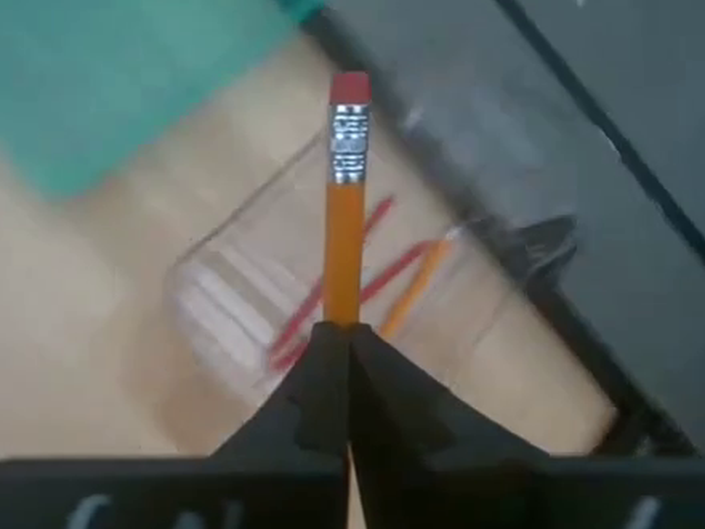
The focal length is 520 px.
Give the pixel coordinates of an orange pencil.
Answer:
(342, 209)

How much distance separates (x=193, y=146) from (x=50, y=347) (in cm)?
16.5

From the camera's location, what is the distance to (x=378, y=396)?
76 mm

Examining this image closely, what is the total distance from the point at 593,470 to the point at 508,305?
43.7cm

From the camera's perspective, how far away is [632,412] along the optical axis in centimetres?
49.8

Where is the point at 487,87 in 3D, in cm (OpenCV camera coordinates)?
(11.8, -15.6, 47.8)

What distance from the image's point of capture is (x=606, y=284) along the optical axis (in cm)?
56.3

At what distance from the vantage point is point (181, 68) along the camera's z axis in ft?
1.198

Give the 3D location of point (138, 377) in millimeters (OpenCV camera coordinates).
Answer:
(-140, 74, 326)

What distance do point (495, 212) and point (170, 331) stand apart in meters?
0.286

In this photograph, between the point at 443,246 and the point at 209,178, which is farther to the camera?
the point at 443,246

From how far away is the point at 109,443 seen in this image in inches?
12.29

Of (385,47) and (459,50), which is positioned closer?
(385,47)

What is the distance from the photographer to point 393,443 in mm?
69

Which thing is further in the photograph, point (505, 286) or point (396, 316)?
point (505, 286)

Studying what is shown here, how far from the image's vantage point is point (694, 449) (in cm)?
50.3

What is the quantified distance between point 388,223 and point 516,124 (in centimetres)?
16.7

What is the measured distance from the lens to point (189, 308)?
1.135 feet
